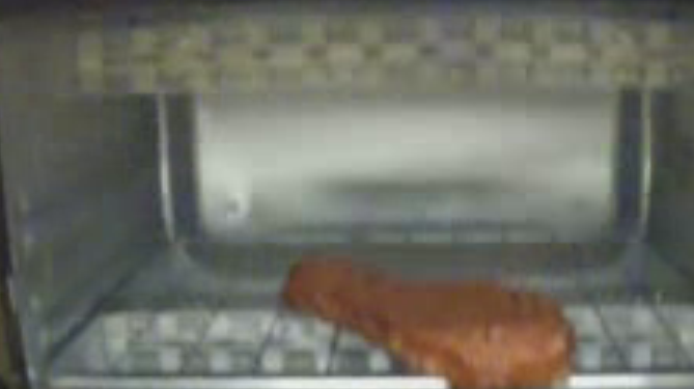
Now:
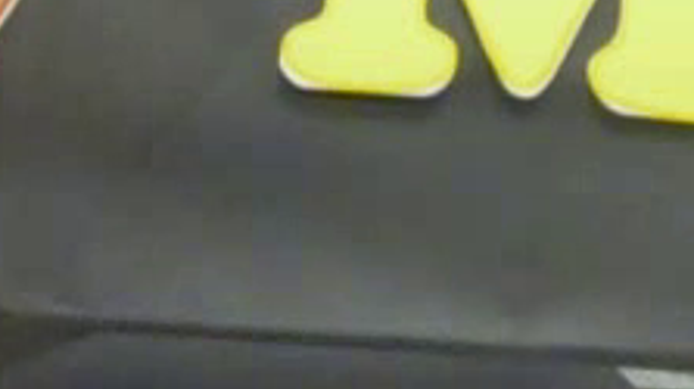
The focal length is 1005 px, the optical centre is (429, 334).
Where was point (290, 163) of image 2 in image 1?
out of view
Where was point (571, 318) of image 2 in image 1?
out of view
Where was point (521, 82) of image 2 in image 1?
out of view
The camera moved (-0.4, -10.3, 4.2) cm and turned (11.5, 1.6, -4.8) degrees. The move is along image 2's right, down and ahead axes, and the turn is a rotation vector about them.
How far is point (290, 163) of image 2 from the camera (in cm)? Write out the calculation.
In image 1: out of view, so can't triangulate
Estimated depth: about 61.6 cm
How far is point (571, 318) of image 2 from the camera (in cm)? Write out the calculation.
In image 1: out of view, so can't triangulate
Estimated depth: about 63.8 cm
